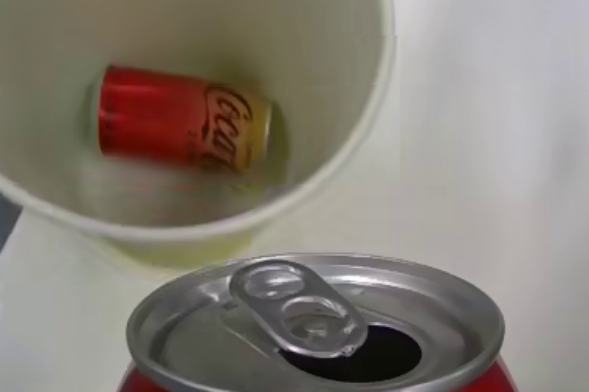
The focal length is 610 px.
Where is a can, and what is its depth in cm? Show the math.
Location: (124, 109)
Edge pixels: (174, 164), (186, 78)
Size in pixels = √((186 − 174)² + (164 − 78)²) = 87 px
True size ≈ 6.0 cm
Distance = focal length × true size ÷ size in pixels = 610 × 6.0 ÷ 87 = 42.1 cm
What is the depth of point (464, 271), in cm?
52.5
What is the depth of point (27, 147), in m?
0.360
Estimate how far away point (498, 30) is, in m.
0.569
